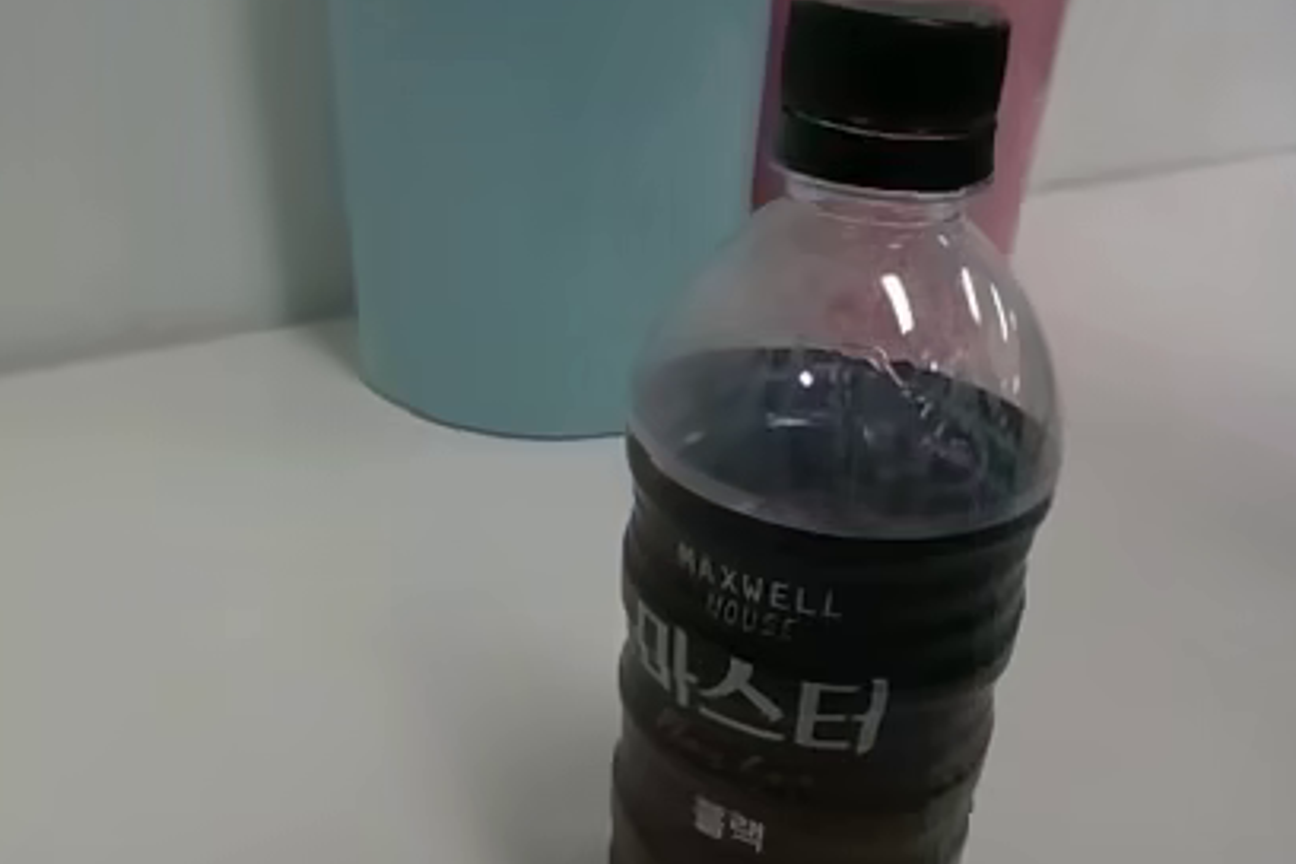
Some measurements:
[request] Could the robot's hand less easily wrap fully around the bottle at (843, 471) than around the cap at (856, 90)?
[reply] yes
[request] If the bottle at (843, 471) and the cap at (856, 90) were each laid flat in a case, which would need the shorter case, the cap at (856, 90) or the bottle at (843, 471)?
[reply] the cap
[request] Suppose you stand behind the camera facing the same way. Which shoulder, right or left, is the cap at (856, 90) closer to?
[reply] right
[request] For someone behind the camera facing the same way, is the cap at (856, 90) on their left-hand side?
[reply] no
